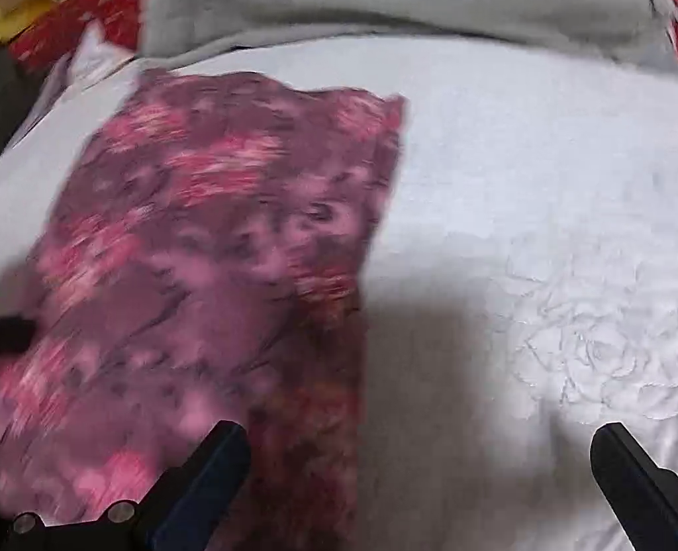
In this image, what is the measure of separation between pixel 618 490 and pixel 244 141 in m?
0.21

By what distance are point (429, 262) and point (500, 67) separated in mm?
218

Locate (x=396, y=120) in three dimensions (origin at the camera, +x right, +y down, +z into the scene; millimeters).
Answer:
(30, -90, 222)

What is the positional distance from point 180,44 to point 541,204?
18.17 inches

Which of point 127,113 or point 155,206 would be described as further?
point 127,113

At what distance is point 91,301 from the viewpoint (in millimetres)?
157

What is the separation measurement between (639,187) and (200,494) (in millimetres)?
247

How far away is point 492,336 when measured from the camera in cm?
15.2

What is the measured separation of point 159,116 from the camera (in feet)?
0.78

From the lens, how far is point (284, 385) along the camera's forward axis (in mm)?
128

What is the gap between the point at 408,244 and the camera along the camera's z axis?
0.620 ft

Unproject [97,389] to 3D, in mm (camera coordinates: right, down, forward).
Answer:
(-96, 41, 133)

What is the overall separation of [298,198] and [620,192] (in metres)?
0.17

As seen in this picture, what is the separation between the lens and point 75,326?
5.97 inches

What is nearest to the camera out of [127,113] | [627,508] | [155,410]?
[627,508]

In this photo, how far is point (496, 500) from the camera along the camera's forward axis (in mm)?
117

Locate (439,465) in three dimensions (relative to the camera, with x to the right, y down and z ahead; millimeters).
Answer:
(34, 67, 129)

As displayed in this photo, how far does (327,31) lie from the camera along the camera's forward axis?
37.3 centimetres

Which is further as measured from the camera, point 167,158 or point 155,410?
point 167,158

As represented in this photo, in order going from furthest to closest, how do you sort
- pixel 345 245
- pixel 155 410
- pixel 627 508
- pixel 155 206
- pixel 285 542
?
pixel 155 206 → pixel 345 245 → pixel 155 410 → pixel 285 542 → pixel 627 508

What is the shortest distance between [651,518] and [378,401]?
0.11m

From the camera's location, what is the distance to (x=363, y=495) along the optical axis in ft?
0.43

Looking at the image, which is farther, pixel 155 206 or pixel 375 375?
pixel 155 206
